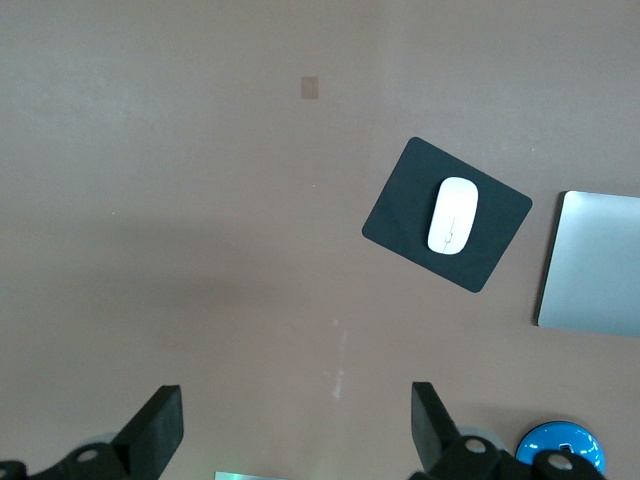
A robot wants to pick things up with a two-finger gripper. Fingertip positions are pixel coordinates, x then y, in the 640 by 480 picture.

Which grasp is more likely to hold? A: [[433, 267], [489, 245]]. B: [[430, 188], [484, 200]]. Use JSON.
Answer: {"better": "B", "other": "misses"}

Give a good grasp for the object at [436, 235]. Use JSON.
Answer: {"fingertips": [[425, 208], [476, 221]]}

